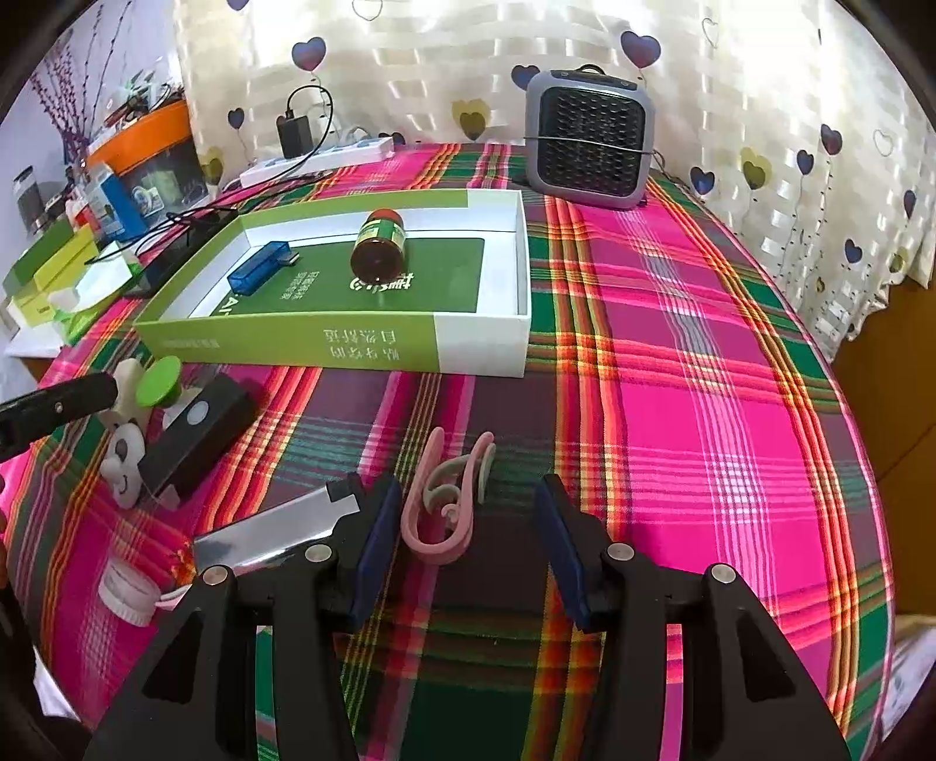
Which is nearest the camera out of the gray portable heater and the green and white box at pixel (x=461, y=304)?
The green and white box

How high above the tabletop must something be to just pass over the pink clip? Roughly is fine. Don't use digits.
Seventeen millimetres

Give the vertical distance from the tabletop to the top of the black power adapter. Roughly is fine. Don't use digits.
Ninety-two millimetres

